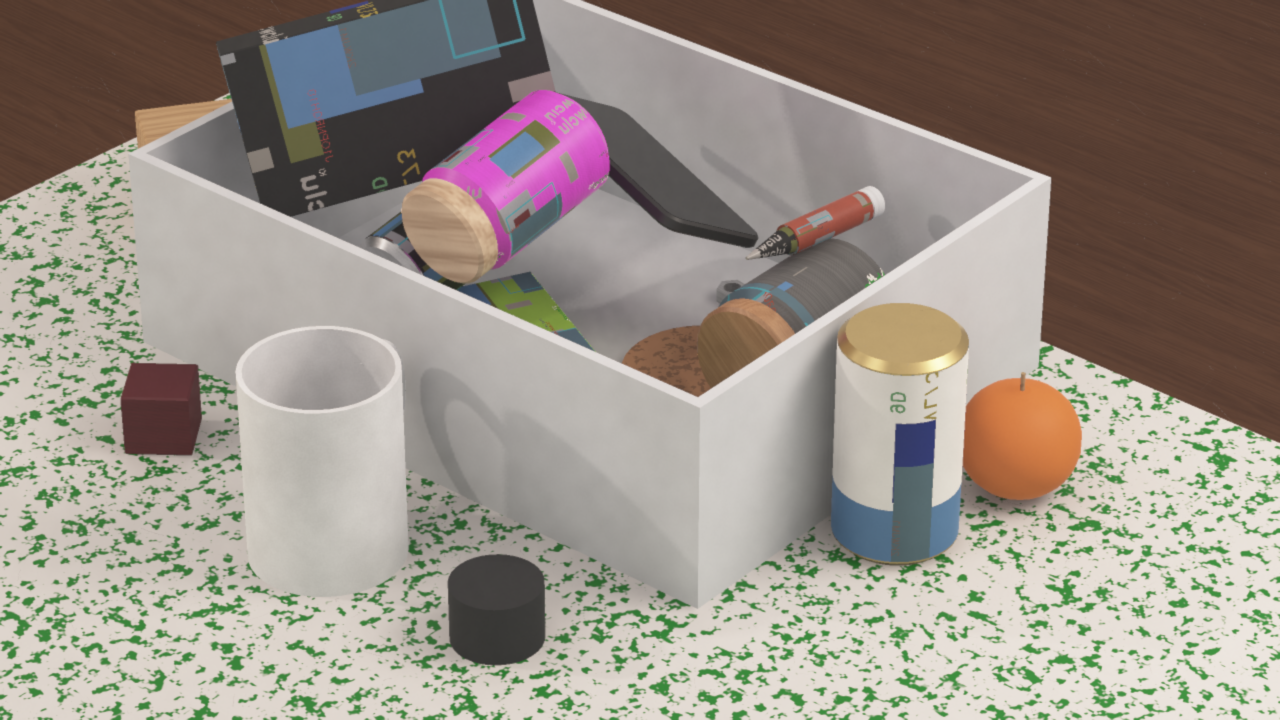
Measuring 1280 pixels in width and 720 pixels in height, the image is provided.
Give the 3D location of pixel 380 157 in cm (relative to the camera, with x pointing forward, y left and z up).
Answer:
(205.4, 14.2, 11.0)

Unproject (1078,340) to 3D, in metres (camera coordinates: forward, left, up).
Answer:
(3.290, -0.383, 0.017)

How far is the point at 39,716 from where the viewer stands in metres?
1.817

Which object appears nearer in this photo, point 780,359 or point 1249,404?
point 780,359

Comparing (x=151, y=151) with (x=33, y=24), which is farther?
(x=33, y=24)

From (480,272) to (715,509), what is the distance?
0.664 feet

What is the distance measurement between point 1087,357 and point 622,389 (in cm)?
145.9

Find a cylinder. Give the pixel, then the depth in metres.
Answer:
[496,609], 1.835 metres

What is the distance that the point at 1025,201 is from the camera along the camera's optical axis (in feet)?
6.604

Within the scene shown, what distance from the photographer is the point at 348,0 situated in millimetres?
3854

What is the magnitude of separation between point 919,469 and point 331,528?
0.296m

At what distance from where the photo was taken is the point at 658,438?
6.100 feet

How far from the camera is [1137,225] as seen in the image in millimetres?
3462

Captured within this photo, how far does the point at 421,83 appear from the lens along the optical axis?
2.046 meters

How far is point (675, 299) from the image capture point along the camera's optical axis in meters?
2.145

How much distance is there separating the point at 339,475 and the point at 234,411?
0.657ft

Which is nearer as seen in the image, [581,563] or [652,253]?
[581,563]

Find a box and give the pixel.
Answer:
(375, 93)

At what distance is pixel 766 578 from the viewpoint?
1.916 m
